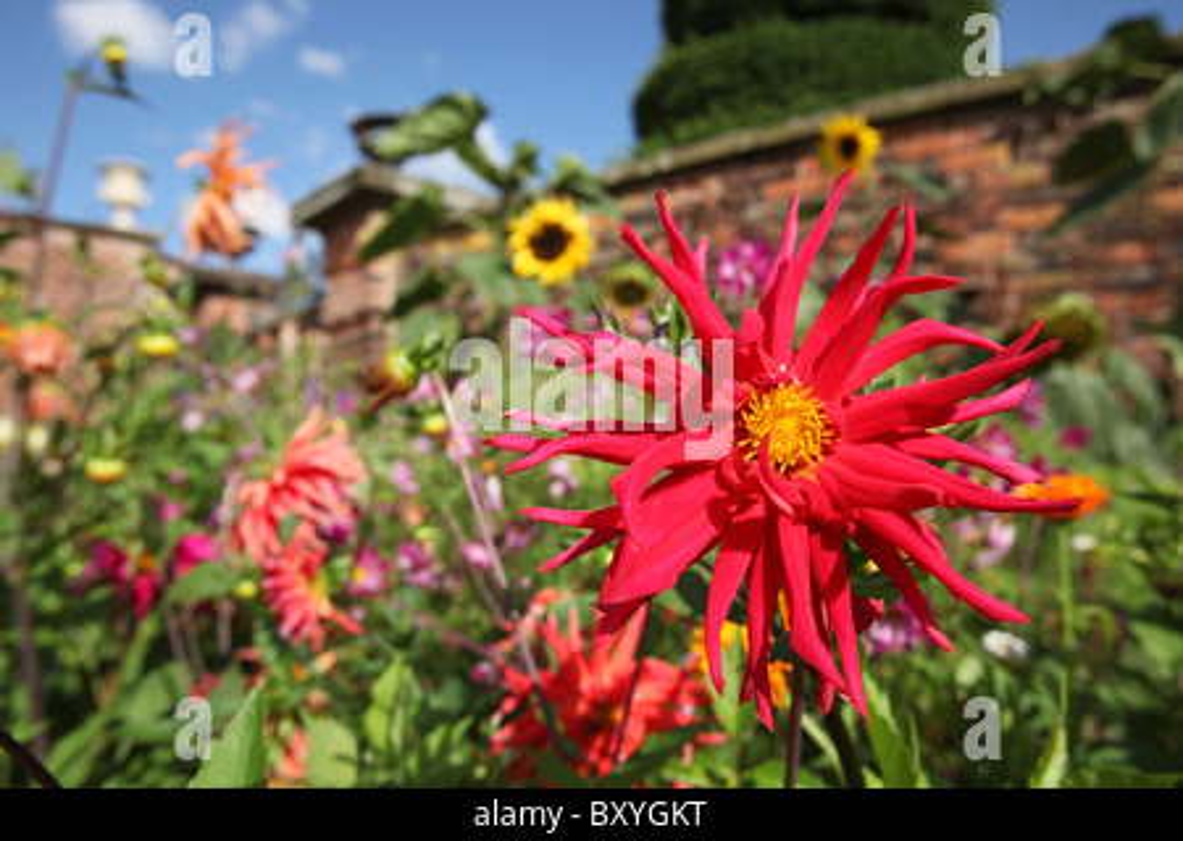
Q: Which has more distance from the camera: the flower stalk at [500, 571] or the orange flower at [595, 700]?
A) the flower stalk B) the orange flower
A: B) the orange flower
Q: Does the orange flower at [595, 700] measure less than 0.05 metres from side to side?
A) Yes B) No
A: B) No
Q: What is the depth value of the green stem at [795, 726]?
A) 0.280 metres B) 1.481 metres C) 0.850 metres D) 0.488 metres
A: A) 0.280 metres
Q: Not the length, the width: how wide is the red dahlia flower at [789, 453]?
A) 0.148 metres B) 0.098 metres C) 0.222 metres
A: A) 0.148 metres
Q: Compute the depth of the red dahlia flower at [789, 453] in camera coordinates.
A) 0.442 metres B) 0.267 metres C) 0.161 metres
A: B) 0.267 metres
